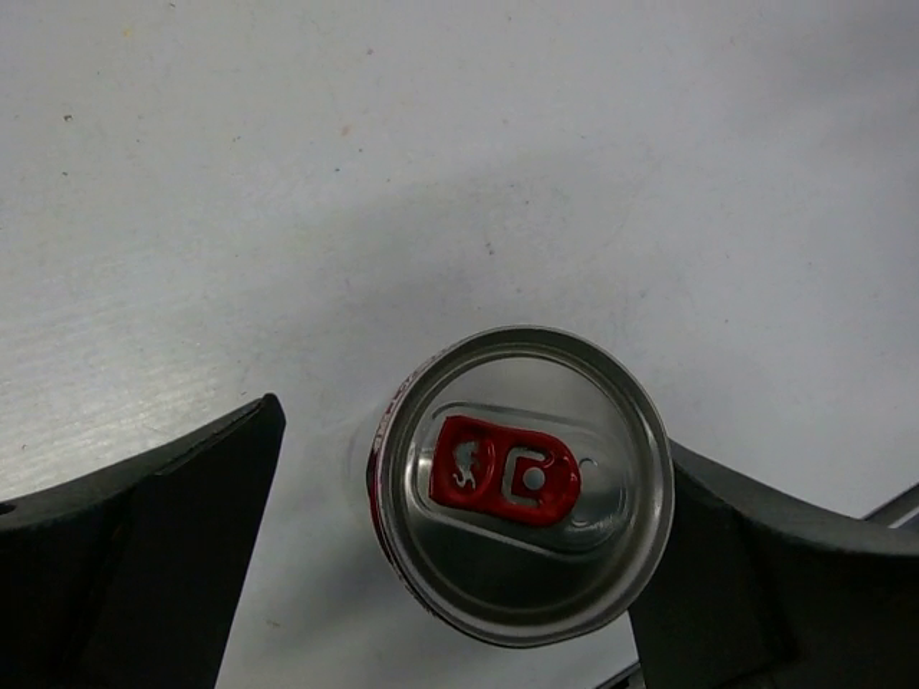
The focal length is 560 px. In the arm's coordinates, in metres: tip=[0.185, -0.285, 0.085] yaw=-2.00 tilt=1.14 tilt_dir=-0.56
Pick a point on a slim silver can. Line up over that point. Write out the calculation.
Slim silver can: at (524, 481)
Going straight down, the gripper lands at: (435, 414)
Offset right in the picture ≈ 0.002 m
Offset up in the picture ≈ -0.017 m
Picture right, in the arm's axes = (cos(yaw), sin(yaw)) = (cos(-2.00), sin(-2.00)) = (-0.416, -0.909)
Picture up, in the arm's axes = (-sin(yaw), cos(yaw)) = (0.909, -0.416)
Move = offset right · picture right + offset up · picture up = 0.002 · (-0.416, -0.909) + (-0.017) · (0.909, -0.416) = (-0.016, 0.005) m
Goal = tip + move = (0.185, -0.285) + (-0.016, 0.005) = (0.169, -0.280) m
Length of the move = √((-0.016)² + 0.005²) = 0.017 m
Already lined up (within 0.02 m)? 0.017 < 0.02, so yes
